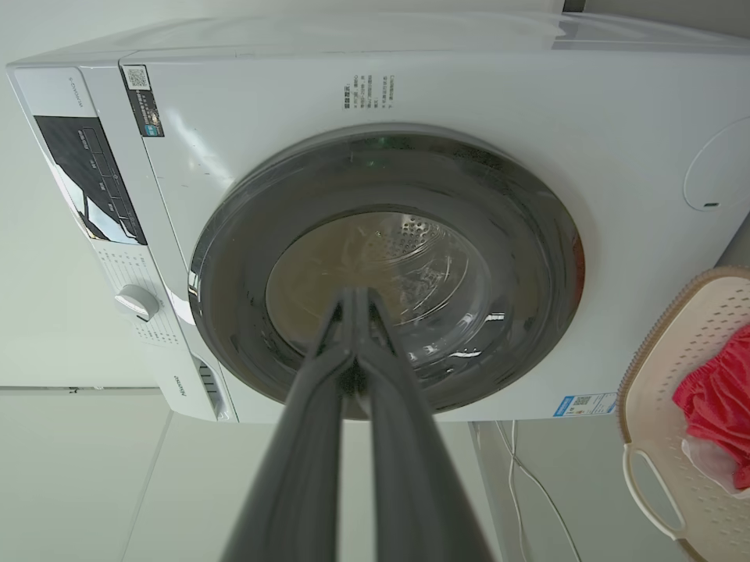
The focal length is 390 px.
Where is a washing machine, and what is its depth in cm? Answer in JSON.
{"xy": [497, 165], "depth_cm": 36.3}
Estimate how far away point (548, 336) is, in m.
0.532
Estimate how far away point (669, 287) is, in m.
0.523
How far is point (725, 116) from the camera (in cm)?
37.9
